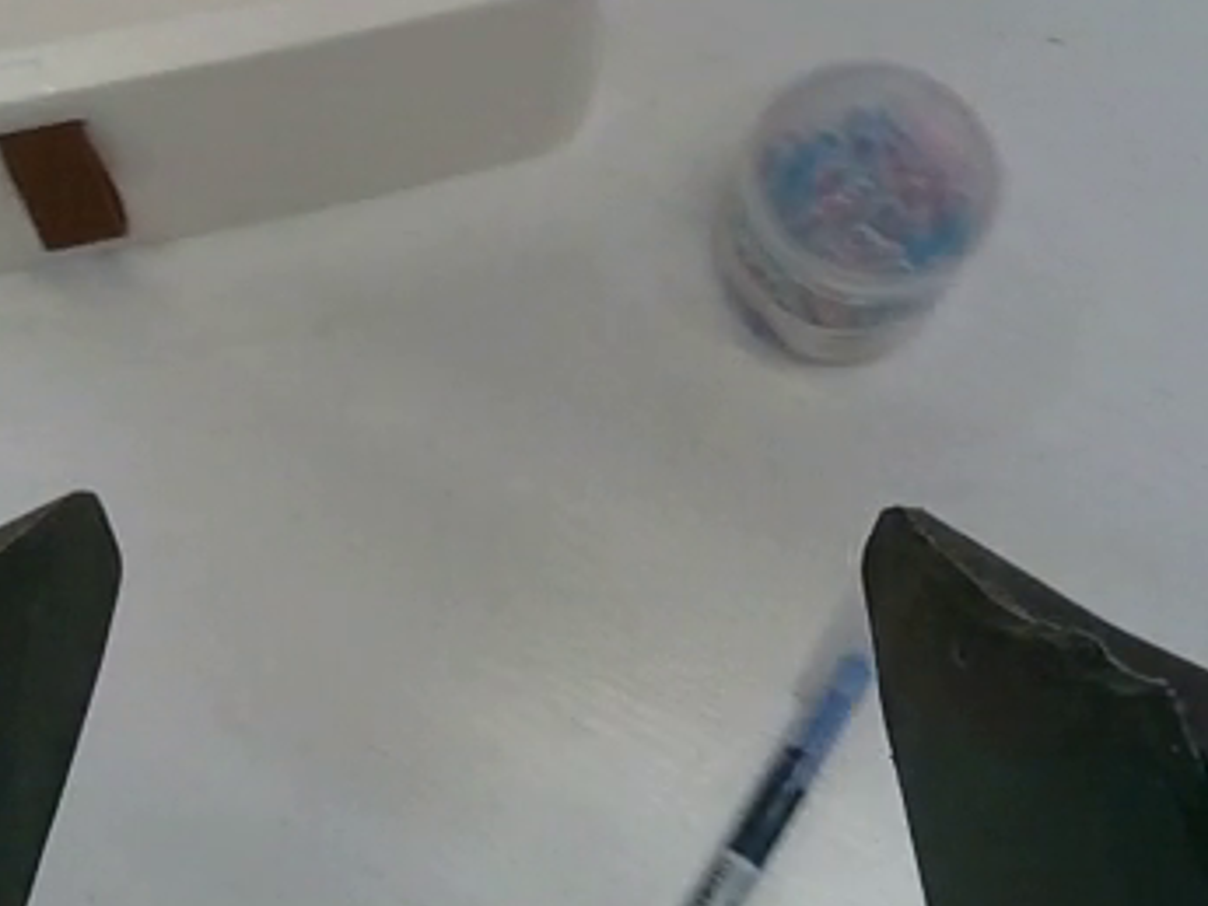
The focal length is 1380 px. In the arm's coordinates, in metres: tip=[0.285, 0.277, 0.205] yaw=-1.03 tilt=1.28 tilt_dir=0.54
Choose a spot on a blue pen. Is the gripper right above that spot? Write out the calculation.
Blue pen: pixel (737, 872)
Where the gripper would land: (521, 764)
Offset right in the image ≈ 0.049 m
Offset up in the image ≈ -0.024 m
Image right, in the arm's axes = (cos(yaw), sin(yaw)) = (cos(-1.03), sin(-1.03)) = (0.515, -0.857)
Image up, in the arm's axes = (-sin(yaw), cos(yaw)) = (0.857, 0.515)
Move = offset right × image right + offset up × image up = 0.049 × (0.515, -0.857) + (-0.024) × (0.857, 0.515) = (0.005, -0.054) m
Goal = tip + move = (0.285, 0.277) + (0.005, -0.054) = (0.290, 0.223) m
Length of the move = √(0.005² + (-0.054)²) = 0.054 m
Lined up (within 0.02 m)? 0.054 ≥ 0.02, so no
